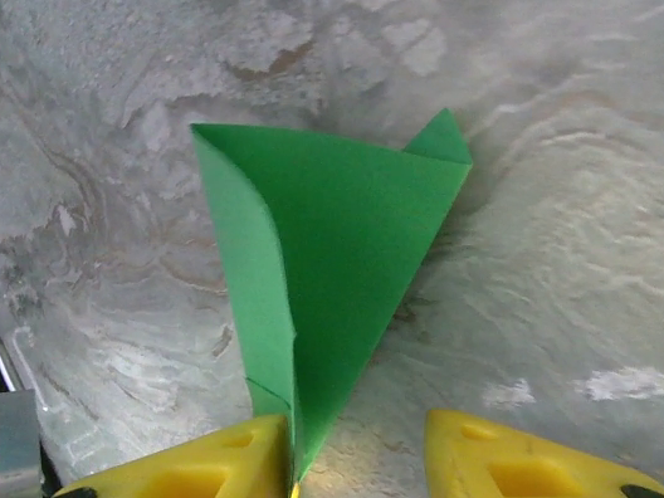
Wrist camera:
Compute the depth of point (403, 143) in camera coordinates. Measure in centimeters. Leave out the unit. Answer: 12.2
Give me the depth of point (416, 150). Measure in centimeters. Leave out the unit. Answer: 11.2
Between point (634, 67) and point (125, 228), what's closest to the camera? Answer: point (634, 67)
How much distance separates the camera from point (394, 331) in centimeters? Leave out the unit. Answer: 14.3
